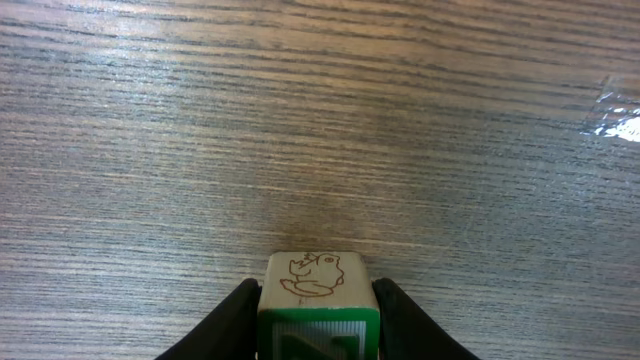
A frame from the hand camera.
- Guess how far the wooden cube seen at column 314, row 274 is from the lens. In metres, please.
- The camera is 0.091 metres from the wooden cube seen at column 314, row 274.
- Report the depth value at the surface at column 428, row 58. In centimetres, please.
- The depth is 9.3 centimetres.
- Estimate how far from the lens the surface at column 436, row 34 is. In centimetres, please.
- Maybe 9.2 centimetres.
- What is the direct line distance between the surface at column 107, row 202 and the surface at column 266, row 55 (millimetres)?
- Looks like 66 millimetres.
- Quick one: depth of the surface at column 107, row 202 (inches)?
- Close to 3.9 inches.
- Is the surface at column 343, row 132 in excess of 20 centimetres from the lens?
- no
